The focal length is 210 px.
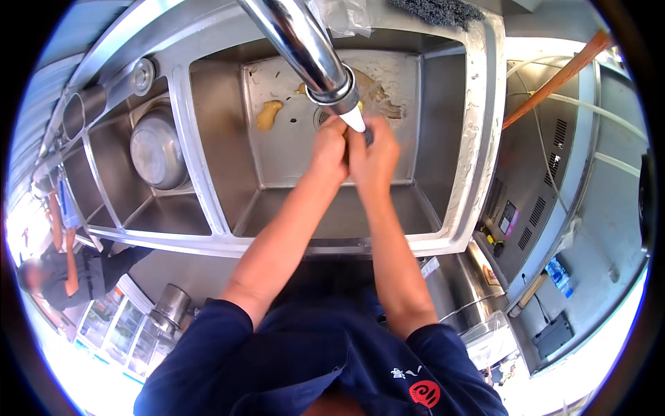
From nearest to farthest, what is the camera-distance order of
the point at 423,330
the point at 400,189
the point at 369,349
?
the point at 369,349 < the point at 423,330 < the point at 400,189

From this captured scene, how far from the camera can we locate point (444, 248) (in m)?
0.451

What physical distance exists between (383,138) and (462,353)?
340mm

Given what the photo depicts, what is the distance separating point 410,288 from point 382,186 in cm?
17.5

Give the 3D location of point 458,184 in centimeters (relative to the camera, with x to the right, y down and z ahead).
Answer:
(26.1, -3.5, 38.1)

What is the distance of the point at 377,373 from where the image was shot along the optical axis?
0.566 feet

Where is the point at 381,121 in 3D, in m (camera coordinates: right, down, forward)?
(0.081, -0.128, 0.318)

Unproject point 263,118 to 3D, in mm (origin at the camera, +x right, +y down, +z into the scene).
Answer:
(-190, -234, 548)

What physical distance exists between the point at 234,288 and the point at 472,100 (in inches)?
20.00

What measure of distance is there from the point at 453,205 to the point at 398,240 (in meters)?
0.180

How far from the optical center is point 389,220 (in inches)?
12.90

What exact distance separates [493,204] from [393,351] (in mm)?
1170

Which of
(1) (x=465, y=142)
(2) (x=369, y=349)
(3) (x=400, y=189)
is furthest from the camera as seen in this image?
(3) (x=400, y=189)

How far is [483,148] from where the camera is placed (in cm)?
33.1

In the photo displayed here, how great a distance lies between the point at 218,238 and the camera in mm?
501

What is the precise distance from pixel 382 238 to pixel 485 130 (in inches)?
11.30

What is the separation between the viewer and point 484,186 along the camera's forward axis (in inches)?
14.44

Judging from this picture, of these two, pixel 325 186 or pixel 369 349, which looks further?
pixel 325 186

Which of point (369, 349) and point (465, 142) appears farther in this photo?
point (465, 142)

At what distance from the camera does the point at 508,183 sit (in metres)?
1.075

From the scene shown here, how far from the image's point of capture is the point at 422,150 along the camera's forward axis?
0.560 m

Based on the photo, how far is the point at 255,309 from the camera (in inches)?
10.95

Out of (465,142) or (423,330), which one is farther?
(465,142)
